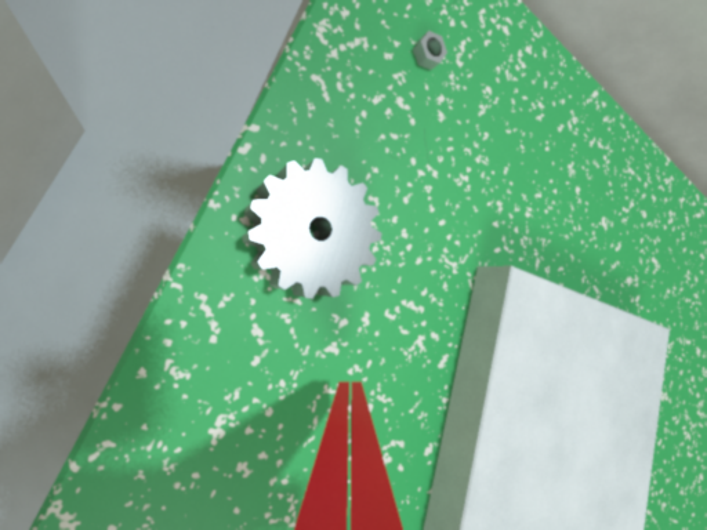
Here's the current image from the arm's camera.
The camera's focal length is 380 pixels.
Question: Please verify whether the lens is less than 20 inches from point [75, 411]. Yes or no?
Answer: no

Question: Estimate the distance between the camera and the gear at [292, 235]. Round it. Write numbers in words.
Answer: five inches

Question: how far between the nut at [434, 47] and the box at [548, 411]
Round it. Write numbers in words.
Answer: seven inches

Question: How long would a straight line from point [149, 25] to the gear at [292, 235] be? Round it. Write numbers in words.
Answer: forty-three inches

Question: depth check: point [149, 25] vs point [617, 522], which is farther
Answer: point [149, 25]

